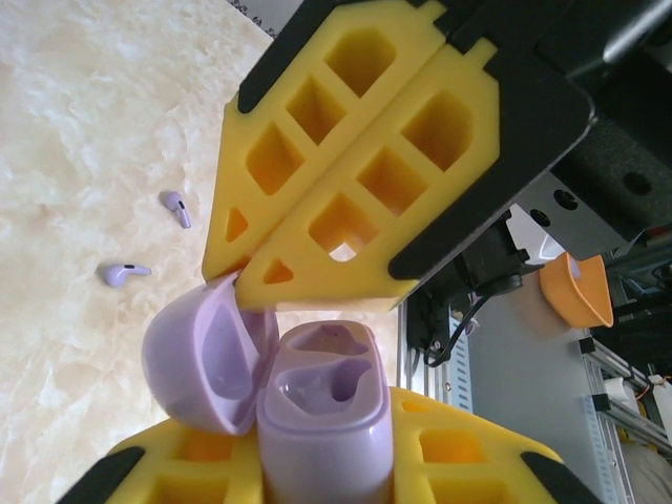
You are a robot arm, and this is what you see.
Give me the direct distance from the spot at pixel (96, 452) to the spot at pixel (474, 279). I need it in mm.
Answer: Around 382 mm
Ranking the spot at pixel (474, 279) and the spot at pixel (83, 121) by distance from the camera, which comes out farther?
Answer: The spot at pixel (474, 279)
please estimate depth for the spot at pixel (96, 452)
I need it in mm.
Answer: Around 253 mm
